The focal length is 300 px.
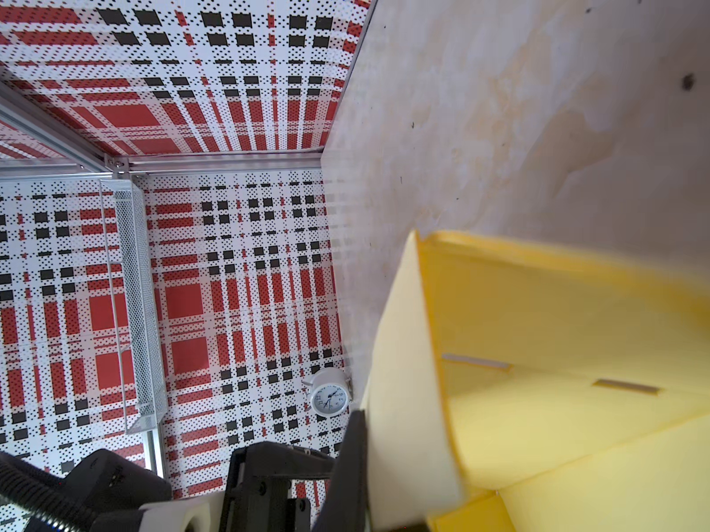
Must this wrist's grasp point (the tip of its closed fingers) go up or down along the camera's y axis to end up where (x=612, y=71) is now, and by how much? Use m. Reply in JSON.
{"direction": "up", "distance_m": 0.112}

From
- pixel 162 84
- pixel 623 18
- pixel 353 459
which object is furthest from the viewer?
pixel 162 84

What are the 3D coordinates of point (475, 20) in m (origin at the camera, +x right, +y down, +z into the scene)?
(0.067, -0.128, 0.162)

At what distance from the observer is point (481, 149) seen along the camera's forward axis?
16.9 cm

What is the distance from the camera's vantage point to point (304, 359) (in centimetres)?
74.7

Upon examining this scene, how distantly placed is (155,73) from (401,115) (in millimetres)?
383

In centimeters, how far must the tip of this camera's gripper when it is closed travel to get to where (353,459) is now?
2.4

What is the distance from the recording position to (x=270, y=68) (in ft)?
1.491

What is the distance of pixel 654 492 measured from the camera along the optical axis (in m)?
0.100

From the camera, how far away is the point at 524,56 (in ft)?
0.439

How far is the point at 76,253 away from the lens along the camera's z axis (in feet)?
2.096

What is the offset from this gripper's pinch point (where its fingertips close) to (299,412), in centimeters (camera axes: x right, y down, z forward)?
(-13.4, 28.6, 64.5)

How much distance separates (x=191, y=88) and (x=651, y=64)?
549 millimetres

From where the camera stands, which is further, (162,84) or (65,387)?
(65,387)

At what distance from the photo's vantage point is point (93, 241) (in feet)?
2.120

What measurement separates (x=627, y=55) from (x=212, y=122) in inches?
24.32

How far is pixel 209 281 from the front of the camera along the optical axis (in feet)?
2.294

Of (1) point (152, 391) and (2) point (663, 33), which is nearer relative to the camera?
(2) point (663, 33)

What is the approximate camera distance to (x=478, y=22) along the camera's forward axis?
15.9 centimetres

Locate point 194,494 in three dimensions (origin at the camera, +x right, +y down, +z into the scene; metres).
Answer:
(-0.355, 0.474, 0.680)

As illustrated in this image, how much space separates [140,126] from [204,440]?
623mm

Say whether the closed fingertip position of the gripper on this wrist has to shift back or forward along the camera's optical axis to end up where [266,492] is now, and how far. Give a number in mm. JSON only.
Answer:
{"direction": "forward", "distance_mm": 122}

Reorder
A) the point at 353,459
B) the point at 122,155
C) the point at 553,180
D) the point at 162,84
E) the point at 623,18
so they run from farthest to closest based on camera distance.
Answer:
the point at 122,155 > the point at 162,84 > the point at 553,180 > the point at 623,18 > the point at 353,459

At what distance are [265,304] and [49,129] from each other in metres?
0.460

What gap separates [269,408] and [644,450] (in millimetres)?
738

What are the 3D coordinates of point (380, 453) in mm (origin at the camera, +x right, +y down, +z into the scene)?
(6, 42, 71)
